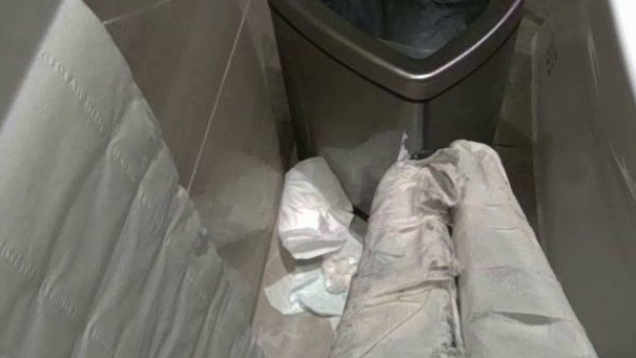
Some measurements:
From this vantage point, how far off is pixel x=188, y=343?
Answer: about 0.327 m
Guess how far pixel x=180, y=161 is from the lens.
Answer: about 0.550 m
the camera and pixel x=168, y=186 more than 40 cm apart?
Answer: no
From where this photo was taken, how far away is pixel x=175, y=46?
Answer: about 0.518 m
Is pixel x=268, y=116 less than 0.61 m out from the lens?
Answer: no
